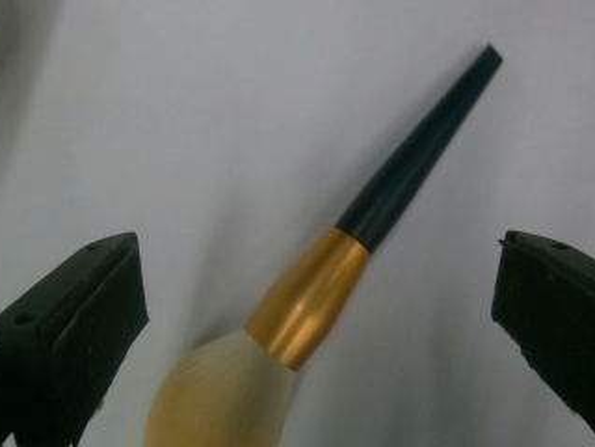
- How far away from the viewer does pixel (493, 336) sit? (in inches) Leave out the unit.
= 6.3
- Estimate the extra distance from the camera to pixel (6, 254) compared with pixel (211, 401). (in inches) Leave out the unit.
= 1.1
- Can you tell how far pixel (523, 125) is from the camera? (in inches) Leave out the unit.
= 6.5
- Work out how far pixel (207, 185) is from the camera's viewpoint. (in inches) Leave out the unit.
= 6.0
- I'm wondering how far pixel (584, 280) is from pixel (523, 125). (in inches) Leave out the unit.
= 4.5
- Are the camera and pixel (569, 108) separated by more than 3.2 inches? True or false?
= True.
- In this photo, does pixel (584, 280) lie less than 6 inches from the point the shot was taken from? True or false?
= True.
